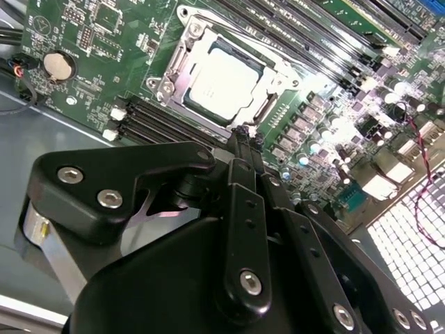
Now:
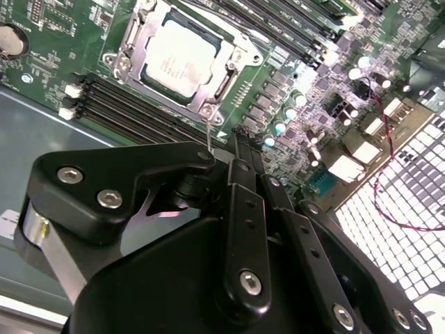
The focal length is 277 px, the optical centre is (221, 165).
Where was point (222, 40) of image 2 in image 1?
[265, 66]
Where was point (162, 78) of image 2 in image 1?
[204, 102]
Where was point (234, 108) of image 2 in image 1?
[271, 129]
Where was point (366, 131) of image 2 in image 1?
[398, 150]
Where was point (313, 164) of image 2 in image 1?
[345, 182]
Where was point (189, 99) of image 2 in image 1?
[229, 121]
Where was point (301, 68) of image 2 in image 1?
[337, 92]
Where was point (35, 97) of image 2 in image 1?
[77, 117]
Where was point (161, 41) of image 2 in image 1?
[206, 67]
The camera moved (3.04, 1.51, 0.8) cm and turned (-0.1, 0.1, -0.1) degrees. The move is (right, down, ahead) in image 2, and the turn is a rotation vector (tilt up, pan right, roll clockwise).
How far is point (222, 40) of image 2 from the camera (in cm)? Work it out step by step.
Match in image 1: (265, 66)
Lens distortion: small
Corrected for the turn = (265, 66) rotated by (0.1, -0.1, 0.1) degrees = (265, 66)
Parallax in x = 265 - 222 = 43 px
Pixels from centre = 265 - 221 = 44 px
Depth = (focal length * move right - pixels from centre * move ahead) / parallax = (277 * 3.04 - 44 * 0.8) / 43 = (842.08 - 35.2) / 43 = 806.88 / 43 = 18.8 cm
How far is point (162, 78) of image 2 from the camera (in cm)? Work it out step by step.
Match in image 1: (204, 102)
Lens distortion: small
Corrected for the turn = (204, 102) rotated by (0.1, -0.1, 0.1) degrees = (204, 101)
Parallax in x = 204 - 162 = 42 px
Pixels from centre = 204 - 221 = -17 px
Depth = (focal length * move right - pixels from centre * move ahead) / parallax = (277 * 3.04 - (-17) * 0.8) / 42 = (842.08 - (-13.6)) / 42 = 855.68 / 42 = 20.4 cm
